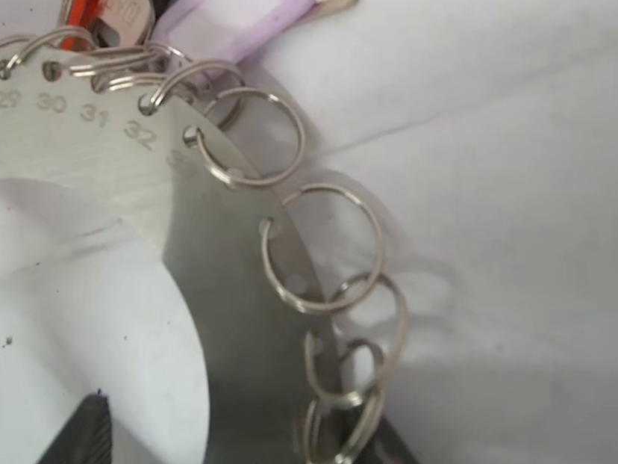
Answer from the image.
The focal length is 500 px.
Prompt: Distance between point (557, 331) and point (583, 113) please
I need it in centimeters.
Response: 3.2cm

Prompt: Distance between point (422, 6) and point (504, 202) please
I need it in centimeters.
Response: 3.5cm

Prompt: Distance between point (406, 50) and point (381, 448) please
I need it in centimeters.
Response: 6.2cm

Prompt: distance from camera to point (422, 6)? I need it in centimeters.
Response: 9.0cm

